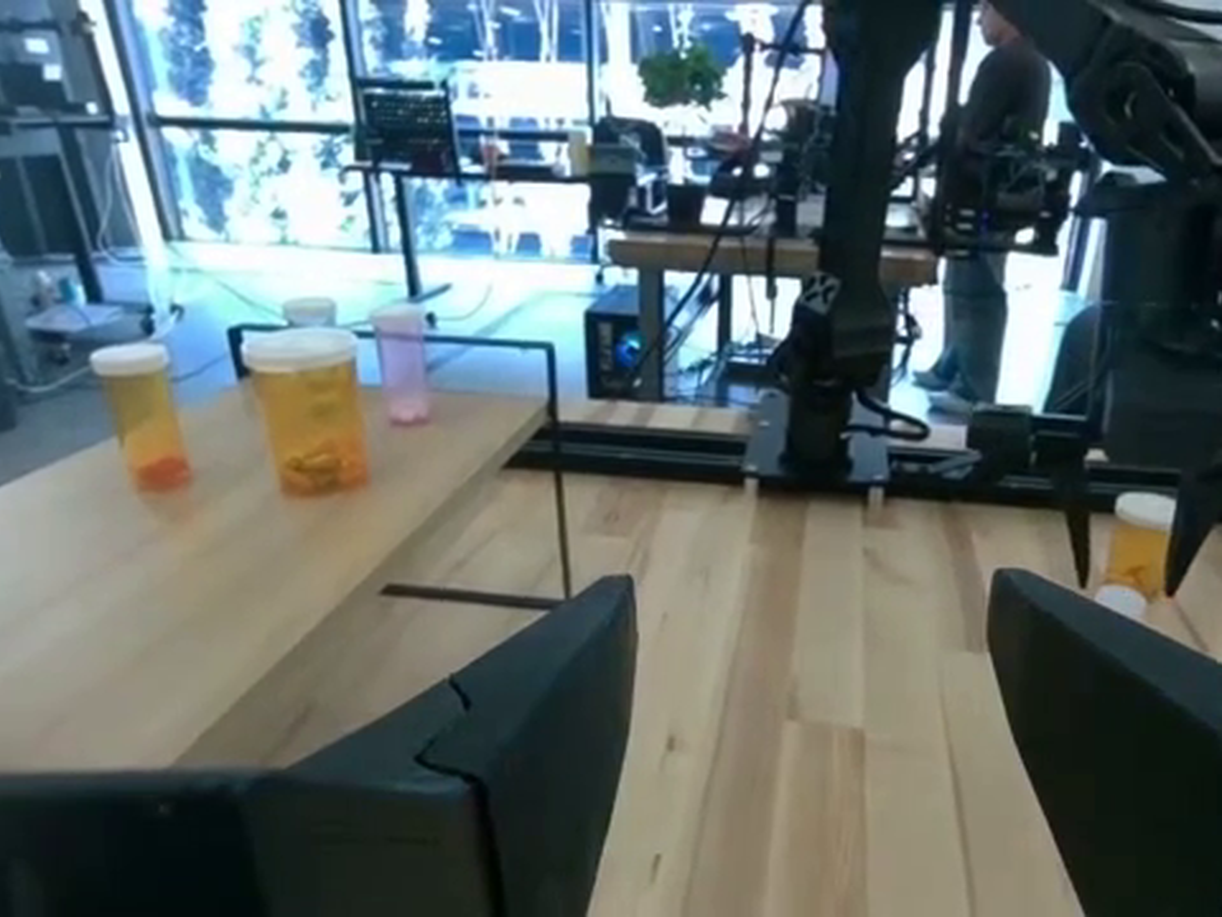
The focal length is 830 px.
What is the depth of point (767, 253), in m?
1.927
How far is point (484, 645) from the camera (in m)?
0.515
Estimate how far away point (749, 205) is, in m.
2.102
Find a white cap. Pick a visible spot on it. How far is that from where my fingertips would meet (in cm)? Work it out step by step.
Where the fingertips would meet: at (813, 610), depth ≈ 11.0 cm
White cap: at (306, 347), depth ≈ 35.0 cm
Forward = object depth - fingertip depth = 35.0 - 11.0 = 24.0 cm
Right of the fingertips ≈ -19.4 cm
Down from the fingertips ≈ -7.0 cm
Total distance = √(forward² + right² + down²) = √(24.0² + (-19.4)² + (-7.0)²) = 31.6 cm
